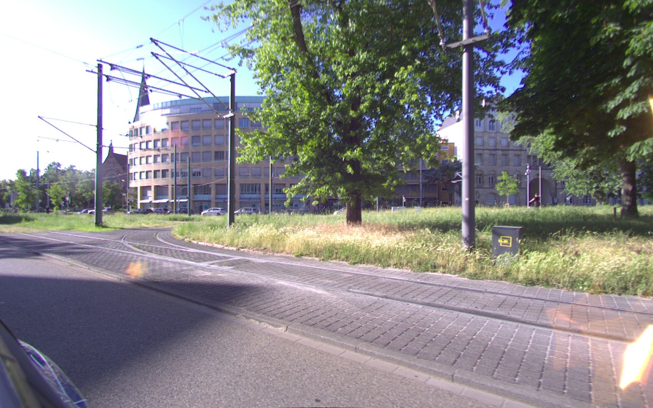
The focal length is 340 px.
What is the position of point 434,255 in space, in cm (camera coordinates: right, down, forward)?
(266, 120, 799)

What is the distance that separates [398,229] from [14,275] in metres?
9.87

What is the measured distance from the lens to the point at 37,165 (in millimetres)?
58827

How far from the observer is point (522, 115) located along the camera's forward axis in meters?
10.4

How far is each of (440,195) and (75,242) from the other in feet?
240

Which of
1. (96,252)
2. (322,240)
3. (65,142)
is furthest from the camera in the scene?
(65,142)

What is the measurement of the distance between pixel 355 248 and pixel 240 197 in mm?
68834

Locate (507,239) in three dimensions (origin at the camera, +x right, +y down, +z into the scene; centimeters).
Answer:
(405, 78, 738)

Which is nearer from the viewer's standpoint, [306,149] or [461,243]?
[461,243]

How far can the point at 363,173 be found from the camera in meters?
12.9

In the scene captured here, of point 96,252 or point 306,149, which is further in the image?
point 306,149

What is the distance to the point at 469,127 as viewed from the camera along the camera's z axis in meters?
8.01

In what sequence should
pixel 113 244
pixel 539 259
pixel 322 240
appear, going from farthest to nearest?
pixel 113 244 > pixel 322 240 > pixel 539 259

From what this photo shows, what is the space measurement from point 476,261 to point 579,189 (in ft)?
166

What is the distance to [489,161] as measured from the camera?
72642 mm

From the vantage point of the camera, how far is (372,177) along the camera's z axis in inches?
446

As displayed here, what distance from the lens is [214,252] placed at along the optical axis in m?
11.1

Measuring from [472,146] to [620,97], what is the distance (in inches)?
146

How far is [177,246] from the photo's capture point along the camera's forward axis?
13.0m

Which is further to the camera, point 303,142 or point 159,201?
point 159,201

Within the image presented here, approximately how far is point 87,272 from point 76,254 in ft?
10.7

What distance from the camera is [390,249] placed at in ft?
28.3

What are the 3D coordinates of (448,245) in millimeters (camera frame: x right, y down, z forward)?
(3209, 1044, 8546)
